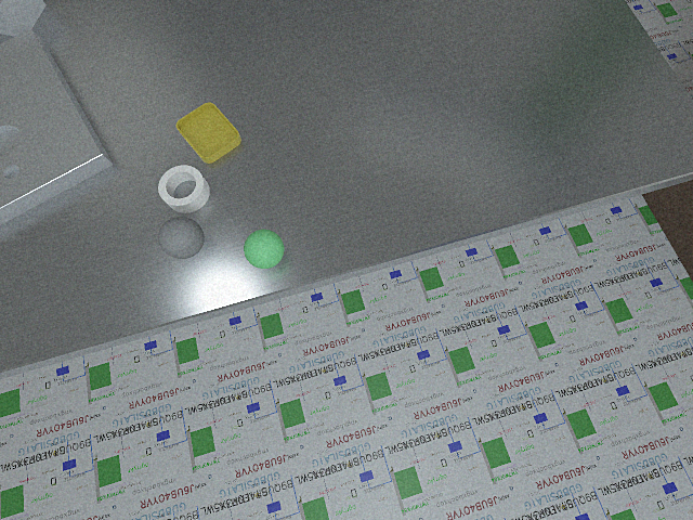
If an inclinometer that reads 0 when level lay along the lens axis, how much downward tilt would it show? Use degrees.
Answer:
roughly 73°
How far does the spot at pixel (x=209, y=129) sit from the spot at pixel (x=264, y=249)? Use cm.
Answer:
roughly 18.5 cm
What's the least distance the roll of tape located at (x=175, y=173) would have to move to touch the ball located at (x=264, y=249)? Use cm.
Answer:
roughly 7.5 cm
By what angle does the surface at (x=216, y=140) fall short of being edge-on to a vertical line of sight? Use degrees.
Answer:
roughly 90°
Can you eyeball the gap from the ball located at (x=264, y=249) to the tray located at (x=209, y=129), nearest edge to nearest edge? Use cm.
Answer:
roughly 11.2 cm
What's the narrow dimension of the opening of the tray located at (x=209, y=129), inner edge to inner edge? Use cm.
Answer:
roughly 4.8 cm
